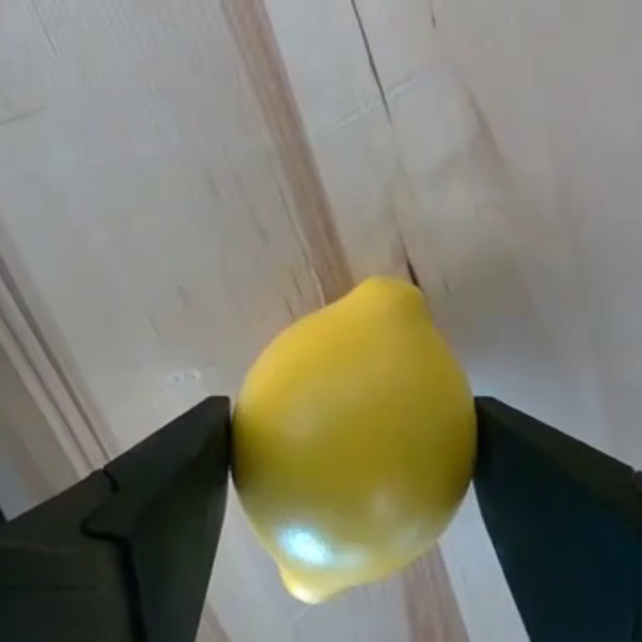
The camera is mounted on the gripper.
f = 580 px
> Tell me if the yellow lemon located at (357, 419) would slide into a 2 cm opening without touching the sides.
No
